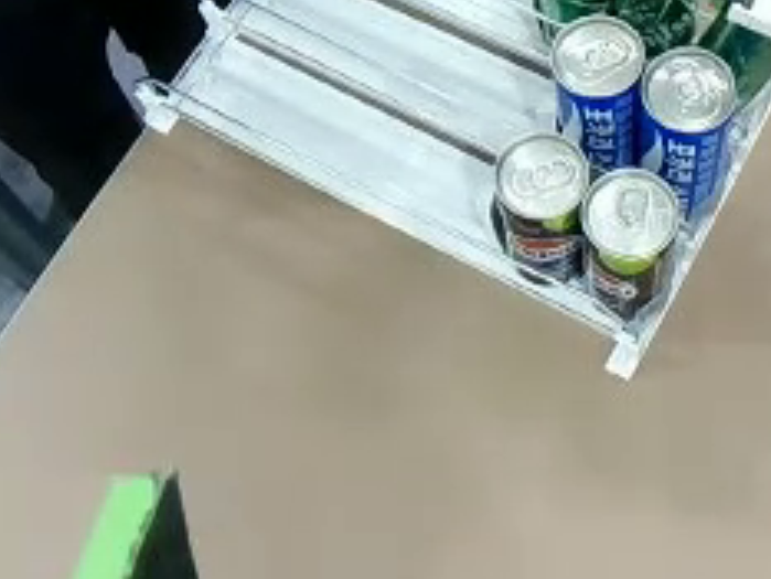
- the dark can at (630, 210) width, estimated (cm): 5
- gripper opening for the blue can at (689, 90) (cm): 5
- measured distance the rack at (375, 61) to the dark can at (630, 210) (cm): 26
